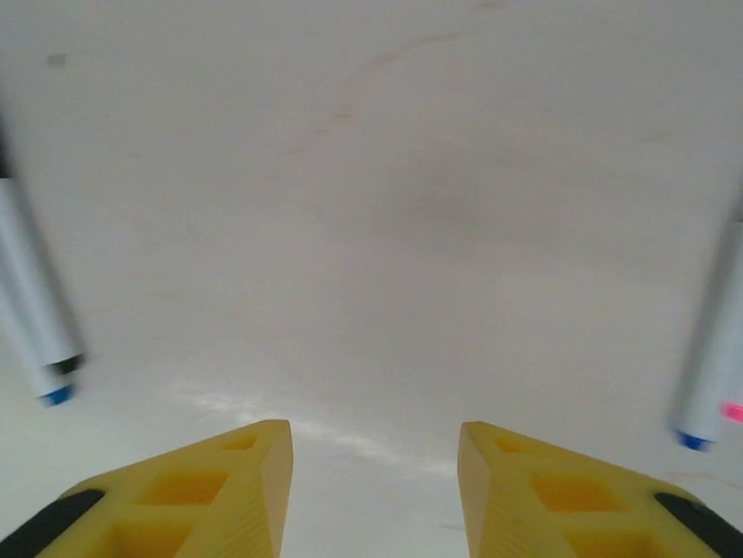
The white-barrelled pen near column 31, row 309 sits 14.7 centimetres from the gripper's fingertips.
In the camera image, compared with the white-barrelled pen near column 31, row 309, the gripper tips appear lower.
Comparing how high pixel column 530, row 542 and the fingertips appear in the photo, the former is lower.
